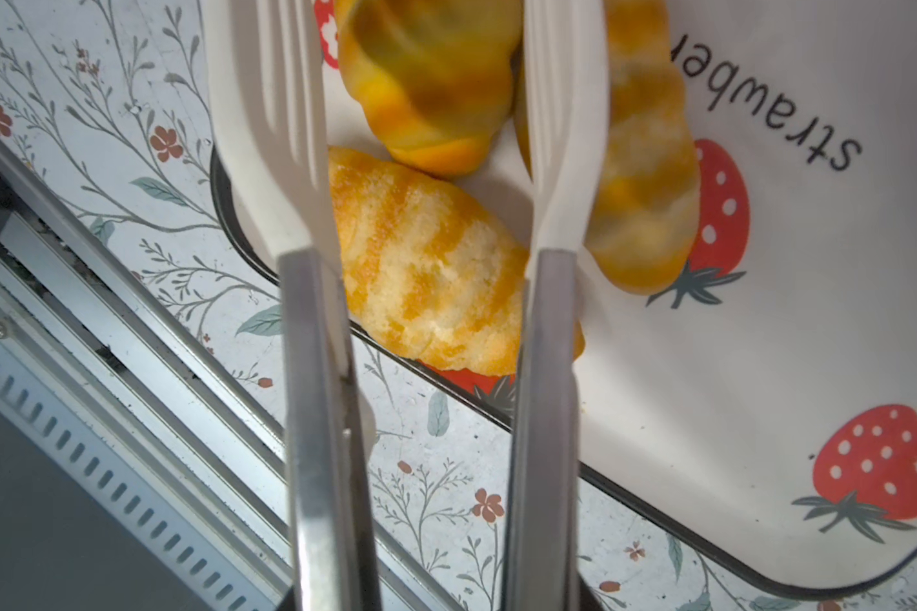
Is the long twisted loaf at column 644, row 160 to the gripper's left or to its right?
right
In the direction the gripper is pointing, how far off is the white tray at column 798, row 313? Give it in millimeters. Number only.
104
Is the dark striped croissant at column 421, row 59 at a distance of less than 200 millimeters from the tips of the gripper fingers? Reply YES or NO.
YES
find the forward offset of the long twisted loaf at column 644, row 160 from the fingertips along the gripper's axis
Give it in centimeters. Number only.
9.3
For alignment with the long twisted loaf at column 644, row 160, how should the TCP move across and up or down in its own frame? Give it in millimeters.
72 right, 65 up
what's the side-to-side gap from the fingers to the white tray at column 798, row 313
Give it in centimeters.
15.6 right
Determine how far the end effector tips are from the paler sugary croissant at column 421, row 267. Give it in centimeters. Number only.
8.8
